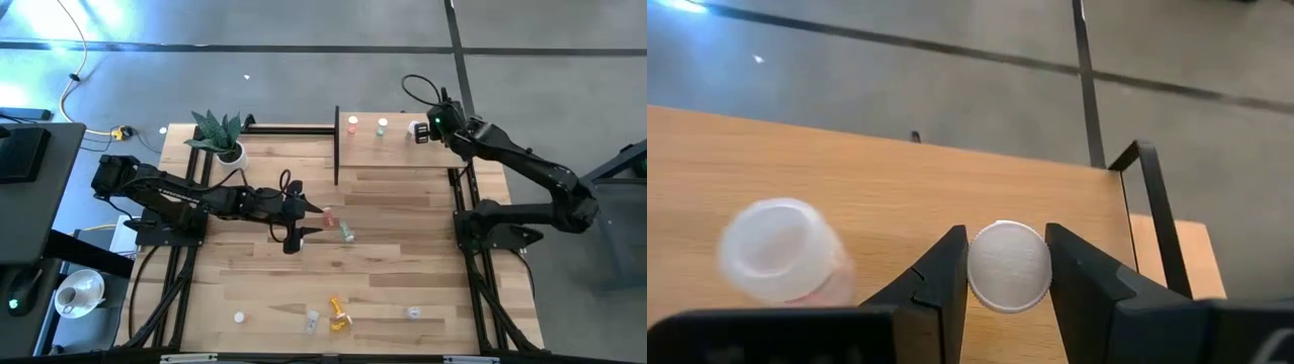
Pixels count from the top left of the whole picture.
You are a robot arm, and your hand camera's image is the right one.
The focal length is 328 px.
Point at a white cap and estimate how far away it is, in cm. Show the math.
Position in the image: (1008, 265)
Endpoints: (1009, 220), (1009, 312)
Apparent size = 312 − 220 = 92 px
Physical size ≈ 2.6 cm
Distance from the camera = focal length × physical size ÷ apparent size = 328 × 2.6 ÷ 92 = 9.3 cm
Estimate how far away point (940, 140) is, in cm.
133.0
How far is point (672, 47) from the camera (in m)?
1.278
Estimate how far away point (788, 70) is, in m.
1.337
